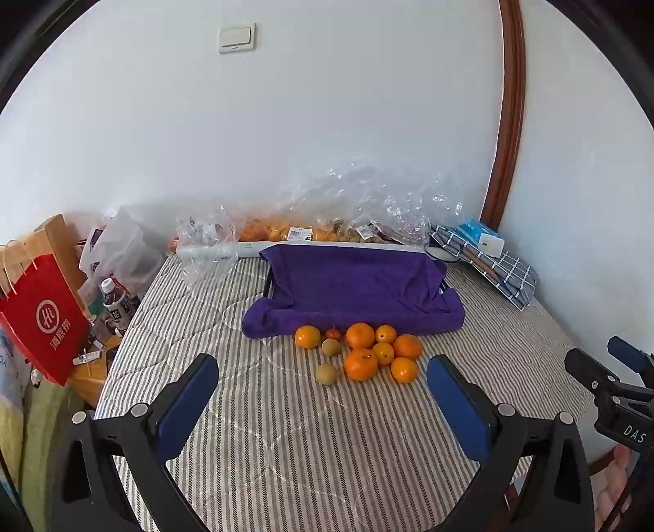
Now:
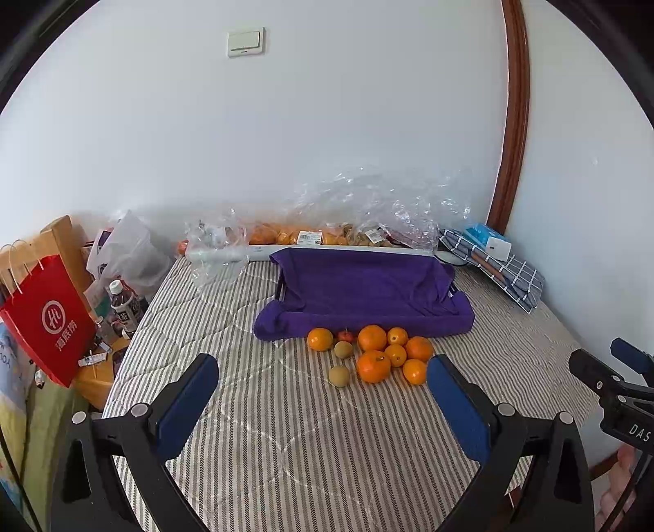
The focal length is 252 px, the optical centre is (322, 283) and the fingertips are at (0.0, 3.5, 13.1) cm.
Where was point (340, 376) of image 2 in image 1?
[327, 374]
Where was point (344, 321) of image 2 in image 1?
[333, 319]
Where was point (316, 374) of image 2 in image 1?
[303, 372]
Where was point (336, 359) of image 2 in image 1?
[323, 357]
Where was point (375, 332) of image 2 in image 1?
[362, 330]
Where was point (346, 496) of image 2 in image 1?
[332, 494]
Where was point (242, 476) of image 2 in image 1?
[229, 474]
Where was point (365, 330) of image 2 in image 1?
[353, 328]
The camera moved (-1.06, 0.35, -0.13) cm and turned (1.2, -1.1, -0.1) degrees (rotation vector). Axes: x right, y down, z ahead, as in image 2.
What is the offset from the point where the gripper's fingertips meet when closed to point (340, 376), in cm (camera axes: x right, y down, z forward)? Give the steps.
Same point in image 1: (327, 374)
Lens distortion: small
Corrected for the turn = (327, 374) rotated by (-1.2, 1.1, 0.1) degrees = (332, 380)
Parallax in x = 332 - 340 = -8 px, too small to triangulate
Estimated depth ~ 29.0 cm
Right of the camera ~ 2.2 cm
Down from the camera ~ 11.2 cm
From the fingertips = (right, down, depth) - fingertips = (2.2, 11.2, 29.0) - (0.0, 3.5, 13.1) = (2.2, 7.7, 15.9) cm
Between the fingers? no
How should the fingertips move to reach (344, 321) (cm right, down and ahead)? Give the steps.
Same point in image 1: (333, 319)
Lens distortion: small
Corrected for the turn = (333, 319) rotated by (-1.2, 1.1, 0.1) degrees = (338, 324)
Parallax in x = 338 - 344 = -6 px, too small to triangulate
Estimated depth ~ 35.3 cm
Right of the camera = (x - centre x) * depth / focal length = (344 - 322) * 35.3 / 252 = 3.1 cm
Down from the camera = (y - centre y) * depth / focal length = (321 - 283) * 35.3 / 252 = 5.3 cm
From the fingertips = (right, down, depth) - fingertips = (3.1, 5.3, 35.3) - (0.0, 3.5, 13.1) = (3.1, 1.8, 22.2) cm
Between the fingers? no
